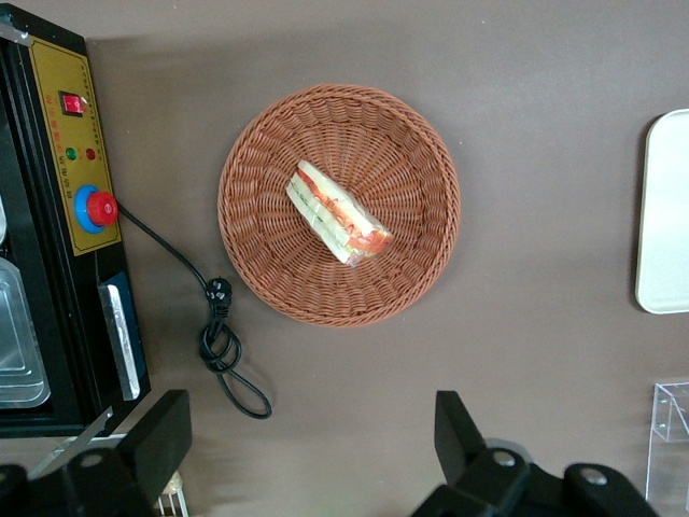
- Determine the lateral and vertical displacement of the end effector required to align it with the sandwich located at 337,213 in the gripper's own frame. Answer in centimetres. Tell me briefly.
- Move the gripper 0.3 centimetres right and 5.7 centimetres up.
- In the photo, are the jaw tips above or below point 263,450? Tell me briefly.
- The jaw tips appear above point 263,450 in the photo.
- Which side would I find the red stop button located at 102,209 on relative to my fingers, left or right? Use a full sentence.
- The red stop button located at 102,209 is positioned to the gripper's left.
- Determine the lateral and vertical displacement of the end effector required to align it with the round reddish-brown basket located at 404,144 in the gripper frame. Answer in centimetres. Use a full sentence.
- It's 8.5 centimetres right and 13.9 centimetres up in the gripper's frame.
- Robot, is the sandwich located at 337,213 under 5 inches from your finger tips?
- No
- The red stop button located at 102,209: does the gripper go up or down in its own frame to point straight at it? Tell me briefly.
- The gripper should go up.
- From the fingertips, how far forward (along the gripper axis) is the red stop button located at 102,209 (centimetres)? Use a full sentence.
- In the gripper's forward direction, the gap from the tips to the red stop button located at 102,209 measures 34.8 centimetres.
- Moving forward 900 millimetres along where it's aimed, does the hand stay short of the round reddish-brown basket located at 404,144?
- No
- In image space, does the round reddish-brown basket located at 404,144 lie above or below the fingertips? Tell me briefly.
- In the photo, the round reddish-brown basket located at 404,144 is above the fingertips.
